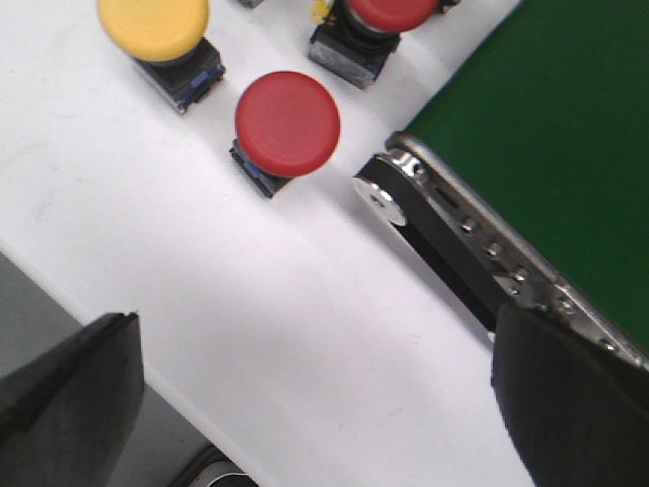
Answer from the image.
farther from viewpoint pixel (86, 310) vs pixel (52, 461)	pixel (86, 310)
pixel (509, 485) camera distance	27.7 cm
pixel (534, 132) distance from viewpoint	20.6 cm
